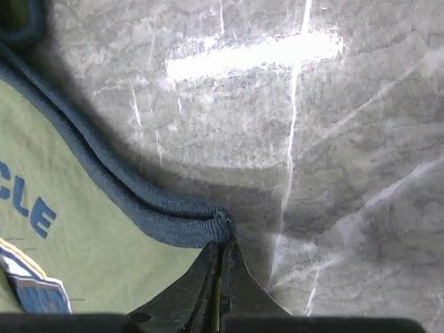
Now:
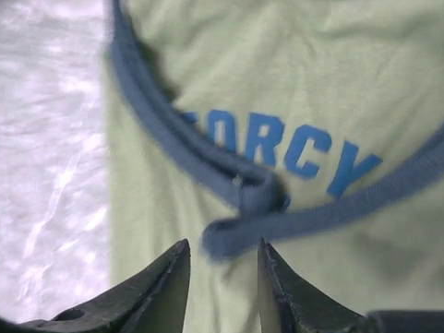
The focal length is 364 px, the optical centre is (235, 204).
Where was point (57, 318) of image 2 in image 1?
on the gripper
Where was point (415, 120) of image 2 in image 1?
out of view
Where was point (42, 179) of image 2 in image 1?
out of view
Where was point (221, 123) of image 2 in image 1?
out of view
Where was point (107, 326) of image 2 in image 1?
on the gripper
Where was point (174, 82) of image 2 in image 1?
out of view
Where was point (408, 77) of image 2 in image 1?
out of view
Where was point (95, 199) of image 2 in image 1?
out of view
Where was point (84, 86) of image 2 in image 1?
out of view
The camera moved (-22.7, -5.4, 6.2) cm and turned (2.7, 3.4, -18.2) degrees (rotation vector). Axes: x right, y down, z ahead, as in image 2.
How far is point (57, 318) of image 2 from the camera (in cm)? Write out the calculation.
Same point in image 1: it moves with the camera, so can't triangulate
Depth ~ 7.4 cm
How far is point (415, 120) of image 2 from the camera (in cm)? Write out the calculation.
Same point in image 1: out of view, so can't triangulate
Depth ~ 15.8 cm
